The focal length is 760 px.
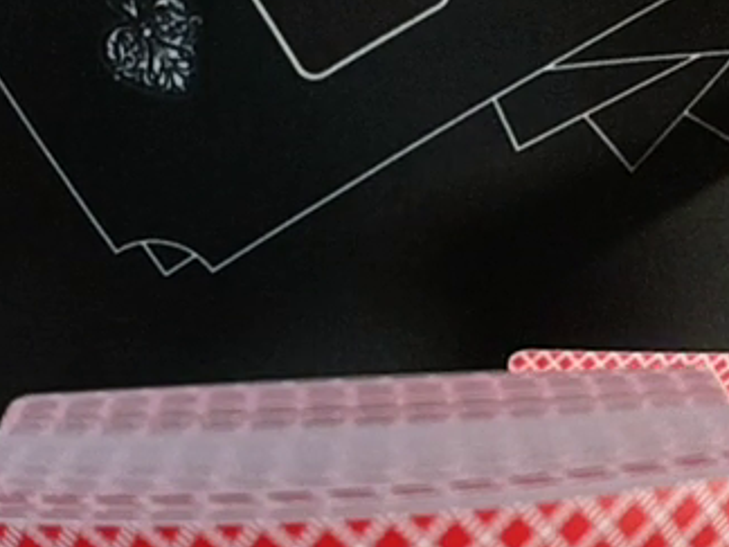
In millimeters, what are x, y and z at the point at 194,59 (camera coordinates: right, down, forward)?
(-32, -40, 136)

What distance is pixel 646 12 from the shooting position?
14.2 centimetres

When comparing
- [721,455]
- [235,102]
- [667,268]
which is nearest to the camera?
[721,455]

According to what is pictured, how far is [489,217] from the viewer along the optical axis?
0.501ft

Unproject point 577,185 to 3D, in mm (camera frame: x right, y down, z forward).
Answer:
(44, -18, 153)

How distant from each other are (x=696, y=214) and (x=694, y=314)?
0.02 meters

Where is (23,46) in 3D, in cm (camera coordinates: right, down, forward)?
(-6.5, -4.3, 13.1)

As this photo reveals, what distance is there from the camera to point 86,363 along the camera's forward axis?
0.15m

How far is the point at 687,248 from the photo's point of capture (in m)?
0.16

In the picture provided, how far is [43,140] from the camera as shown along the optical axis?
138 millimetres

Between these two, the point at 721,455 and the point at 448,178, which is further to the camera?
the point at 448,178

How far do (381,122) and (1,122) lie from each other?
0.07 metres

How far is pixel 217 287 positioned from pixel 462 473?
111 millimetres

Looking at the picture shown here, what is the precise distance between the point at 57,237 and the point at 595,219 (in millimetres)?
111

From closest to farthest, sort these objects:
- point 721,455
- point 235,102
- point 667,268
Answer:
point 721,455 → point 235,102 → point 667,268

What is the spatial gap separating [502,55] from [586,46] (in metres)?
0.02

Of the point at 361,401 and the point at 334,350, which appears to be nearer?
the point at 361,401

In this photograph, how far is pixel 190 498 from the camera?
46 millimetres

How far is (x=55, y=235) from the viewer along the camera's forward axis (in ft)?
0.47

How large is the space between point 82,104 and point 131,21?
1.9 cm

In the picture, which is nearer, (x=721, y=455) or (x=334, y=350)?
(x=721, y=455)

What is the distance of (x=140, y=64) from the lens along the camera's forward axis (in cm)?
13.5

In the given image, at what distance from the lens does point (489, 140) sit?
0.15 metres
